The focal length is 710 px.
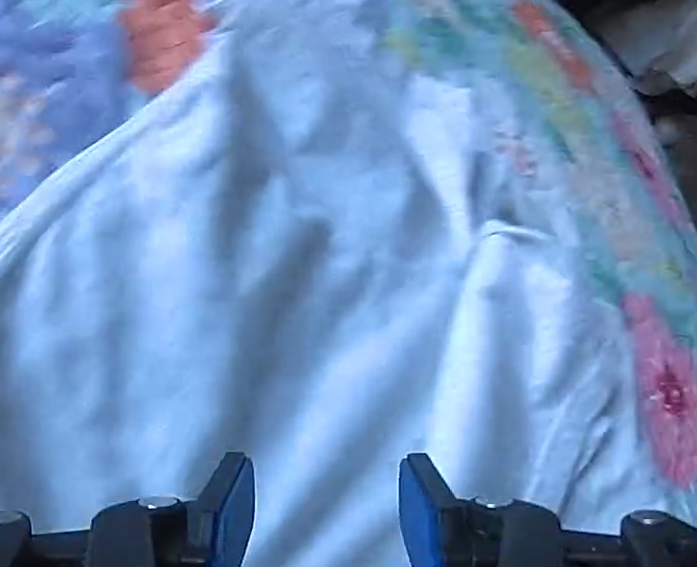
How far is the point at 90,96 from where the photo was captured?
0.250 m

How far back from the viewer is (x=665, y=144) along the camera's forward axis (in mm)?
1610

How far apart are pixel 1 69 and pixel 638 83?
140.4 centimetres

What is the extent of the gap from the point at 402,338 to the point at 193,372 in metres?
0.112

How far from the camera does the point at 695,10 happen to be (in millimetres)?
1241

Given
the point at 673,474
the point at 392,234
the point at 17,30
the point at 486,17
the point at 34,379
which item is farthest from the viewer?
the point at 486,17

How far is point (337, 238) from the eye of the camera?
31.0 centimetres

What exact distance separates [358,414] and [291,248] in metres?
0.068

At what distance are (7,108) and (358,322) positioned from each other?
6.33 inches

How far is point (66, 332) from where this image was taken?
0.196 m

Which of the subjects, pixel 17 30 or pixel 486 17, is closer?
pixel 17 30

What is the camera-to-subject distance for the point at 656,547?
8.4 centimetres

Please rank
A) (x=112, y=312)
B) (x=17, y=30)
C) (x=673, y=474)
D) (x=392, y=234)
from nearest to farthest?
(x=112, y=312) → (x=17, y=30) → (x=392, y=234) → (x=673, y=474)

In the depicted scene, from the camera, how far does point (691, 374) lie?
1.868 ft

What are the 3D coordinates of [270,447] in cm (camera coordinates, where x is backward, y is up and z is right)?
(-23.4, -5.5, -2.6)

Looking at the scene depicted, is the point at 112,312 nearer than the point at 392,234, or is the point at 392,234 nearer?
the point at 112,312

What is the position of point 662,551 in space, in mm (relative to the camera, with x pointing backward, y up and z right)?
(-83, -35, 41)

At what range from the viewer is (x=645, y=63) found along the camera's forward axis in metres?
1.329

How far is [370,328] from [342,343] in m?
0.021

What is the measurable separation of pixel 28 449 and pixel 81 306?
4.8cm

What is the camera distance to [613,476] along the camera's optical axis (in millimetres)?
391

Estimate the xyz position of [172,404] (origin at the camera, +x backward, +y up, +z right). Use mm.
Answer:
(-212, -37, -53)

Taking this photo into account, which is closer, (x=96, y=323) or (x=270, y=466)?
(x=96, y=323)
